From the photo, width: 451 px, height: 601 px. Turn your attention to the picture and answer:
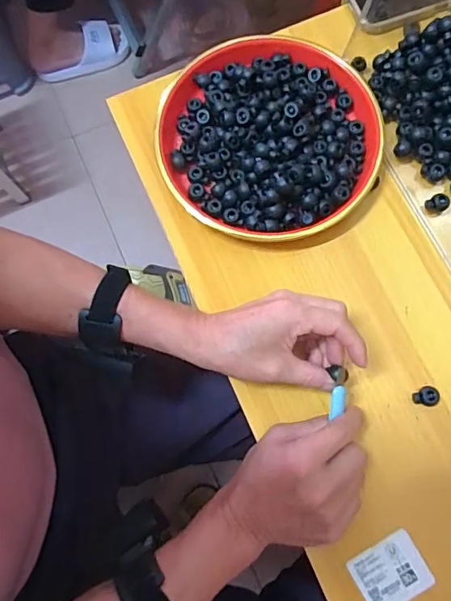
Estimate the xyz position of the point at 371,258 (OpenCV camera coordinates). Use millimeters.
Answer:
(142, -41, 461)

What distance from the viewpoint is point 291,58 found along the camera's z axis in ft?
1.602

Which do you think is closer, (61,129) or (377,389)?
(377,389)

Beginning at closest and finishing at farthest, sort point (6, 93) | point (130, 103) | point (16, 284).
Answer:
point (16, 284) → point (130, 103) → point (6, 93)

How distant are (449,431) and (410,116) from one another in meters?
0.306

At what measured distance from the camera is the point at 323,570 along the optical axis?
0.404m

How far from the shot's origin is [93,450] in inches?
19.07

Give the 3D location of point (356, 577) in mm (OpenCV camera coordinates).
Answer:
(110, 233, 398)

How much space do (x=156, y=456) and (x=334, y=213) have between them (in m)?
0.316

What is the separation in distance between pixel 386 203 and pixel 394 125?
0.273 ft

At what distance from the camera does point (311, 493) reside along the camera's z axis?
35.3cm

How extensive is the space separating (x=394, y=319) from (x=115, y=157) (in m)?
0.778

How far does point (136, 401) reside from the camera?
0.506m

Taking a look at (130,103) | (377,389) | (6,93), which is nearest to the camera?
(377,389)

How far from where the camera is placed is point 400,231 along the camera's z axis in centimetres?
46.0

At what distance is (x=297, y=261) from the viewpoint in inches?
18.28

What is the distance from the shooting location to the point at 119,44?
102.1 centimetres

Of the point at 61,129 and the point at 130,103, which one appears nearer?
the point at 130,103

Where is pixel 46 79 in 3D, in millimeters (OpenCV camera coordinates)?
(-383, -473, 1013)

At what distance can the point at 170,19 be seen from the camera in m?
1.100

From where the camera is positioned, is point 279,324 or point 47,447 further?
point 47,447

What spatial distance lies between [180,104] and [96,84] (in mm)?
641

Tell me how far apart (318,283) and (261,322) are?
11.2 cm
